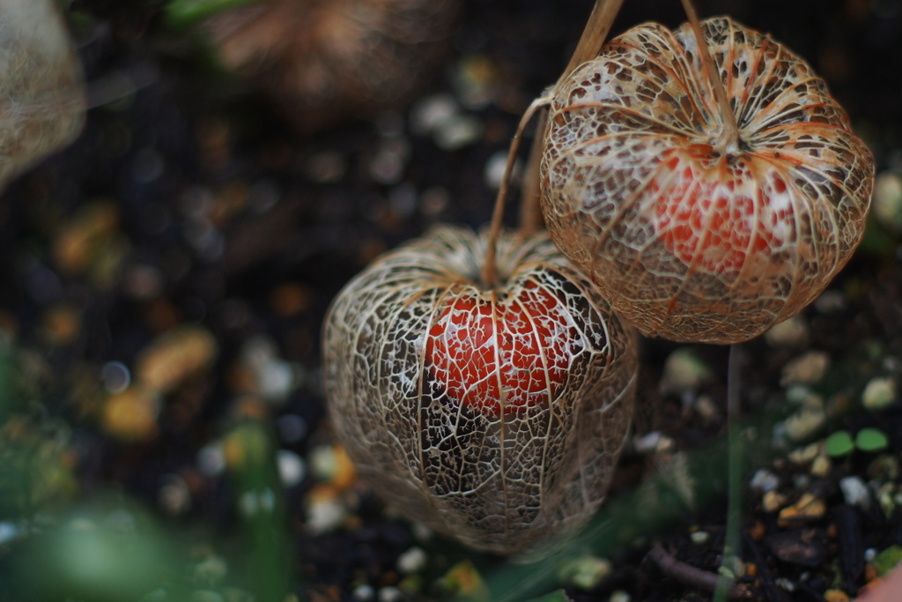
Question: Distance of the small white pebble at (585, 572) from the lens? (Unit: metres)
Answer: That's 0.149 metres.

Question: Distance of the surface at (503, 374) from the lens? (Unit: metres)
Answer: That's 0.129 metres.

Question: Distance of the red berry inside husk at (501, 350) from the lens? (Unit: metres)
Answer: That's 0.129 metres.

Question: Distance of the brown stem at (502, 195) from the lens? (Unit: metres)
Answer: That's 0.134 metres.

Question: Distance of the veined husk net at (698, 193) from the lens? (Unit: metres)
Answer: That's 0.114 metres.

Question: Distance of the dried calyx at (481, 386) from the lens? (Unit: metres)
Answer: That's 0.129 metres.

